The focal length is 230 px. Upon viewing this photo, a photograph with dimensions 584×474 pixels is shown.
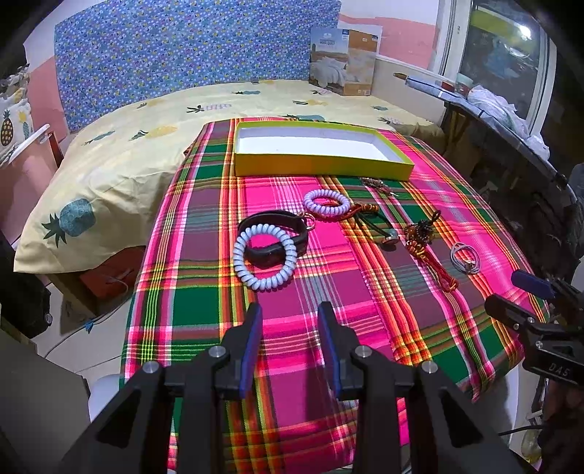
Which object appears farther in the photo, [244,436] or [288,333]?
[288,333]

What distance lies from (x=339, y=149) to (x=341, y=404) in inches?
15.08

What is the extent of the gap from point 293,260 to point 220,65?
58.80 inches

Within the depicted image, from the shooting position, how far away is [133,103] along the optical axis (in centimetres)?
86.7

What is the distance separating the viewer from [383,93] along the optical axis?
4.005 ft

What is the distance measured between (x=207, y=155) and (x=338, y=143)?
0.242 meters

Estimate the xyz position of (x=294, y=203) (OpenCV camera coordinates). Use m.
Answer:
(0.006, -0.054, 0.252)

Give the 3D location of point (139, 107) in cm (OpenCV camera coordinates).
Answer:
(-81.5, -78.2, 82.9)

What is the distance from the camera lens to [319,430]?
0.357 feet

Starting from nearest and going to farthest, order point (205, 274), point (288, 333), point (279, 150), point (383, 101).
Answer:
point (288, 333)
point (205, 274)
point (279, 150)
point (383, 101)

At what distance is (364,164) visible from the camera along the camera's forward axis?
0.963ft

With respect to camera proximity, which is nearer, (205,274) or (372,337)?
(372,337)

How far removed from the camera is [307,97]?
101.8cm

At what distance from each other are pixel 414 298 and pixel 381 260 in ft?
0.165

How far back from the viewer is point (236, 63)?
3.415 ft

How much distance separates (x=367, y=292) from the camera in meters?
0.183

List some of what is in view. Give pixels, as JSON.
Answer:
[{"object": "window", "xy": [504, 55]}]

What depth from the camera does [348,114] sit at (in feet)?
2.718
